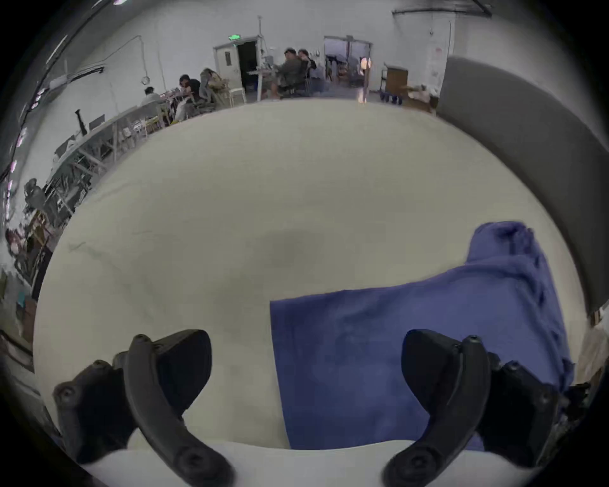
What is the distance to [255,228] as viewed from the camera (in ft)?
0.691

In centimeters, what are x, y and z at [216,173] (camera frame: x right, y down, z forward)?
(-16.0, -12.8, 28.7)

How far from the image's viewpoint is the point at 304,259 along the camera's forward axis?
0.613 feet

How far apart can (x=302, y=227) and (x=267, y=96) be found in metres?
4.262

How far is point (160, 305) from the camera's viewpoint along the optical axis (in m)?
0.153

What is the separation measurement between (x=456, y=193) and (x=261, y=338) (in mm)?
386

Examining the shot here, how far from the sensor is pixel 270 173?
27.6cm

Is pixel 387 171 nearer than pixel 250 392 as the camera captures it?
No

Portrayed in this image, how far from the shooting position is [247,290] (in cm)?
16.9

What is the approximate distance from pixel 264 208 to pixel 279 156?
14.5cm

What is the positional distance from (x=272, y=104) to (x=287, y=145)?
2.002 feet

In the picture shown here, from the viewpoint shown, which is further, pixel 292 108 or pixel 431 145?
pixel 292 108

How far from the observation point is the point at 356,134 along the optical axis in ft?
1.292

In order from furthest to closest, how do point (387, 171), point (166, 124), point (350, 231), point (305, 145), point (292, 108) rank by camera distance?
point (166, 124) > point (292, 108) > point (305, 145) > point (387, 171) > point (350, 231)

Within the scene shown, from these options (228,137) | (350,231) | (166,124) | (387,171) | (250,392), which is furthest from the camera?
(166,124)

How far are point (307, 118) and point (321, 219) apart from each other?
47.0 centimetres

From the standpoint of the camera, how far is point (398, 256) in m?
0.184

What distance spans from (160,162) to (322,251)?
0.524 m

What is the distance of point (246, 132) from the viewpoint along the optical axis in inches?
16.78

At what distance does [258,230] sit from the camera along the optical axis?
0.209m

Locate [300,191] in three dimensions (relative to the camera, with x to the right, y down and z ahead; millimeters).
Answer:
(-6, -73, 245)

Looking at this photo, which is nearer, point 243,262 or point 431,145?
point 243,262

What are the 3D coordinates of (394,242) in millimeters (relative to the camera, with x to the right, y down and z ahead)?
(105, -2, 196)
